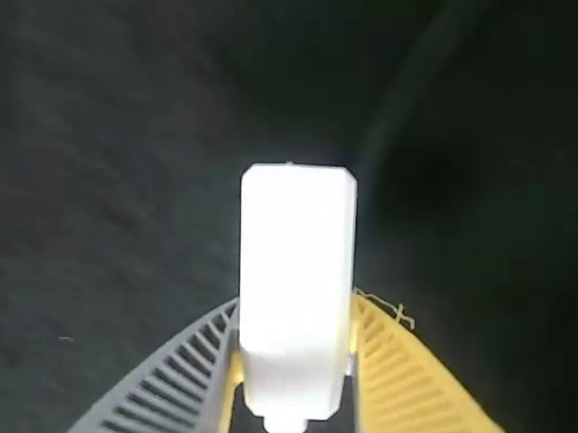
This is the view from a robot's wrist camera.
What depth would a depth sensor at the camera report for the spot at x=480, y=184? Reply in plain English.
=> The camera is 143 mm from the spot at x=480, y=184.
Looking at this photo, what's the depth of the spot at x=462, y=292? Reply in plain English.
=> Estimated at 151 mm.
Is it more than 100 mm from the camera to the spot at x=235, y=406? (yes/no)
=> yes
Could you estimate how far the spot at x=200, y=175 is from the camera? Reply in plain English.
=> It's roughly 149 mm from the lens.
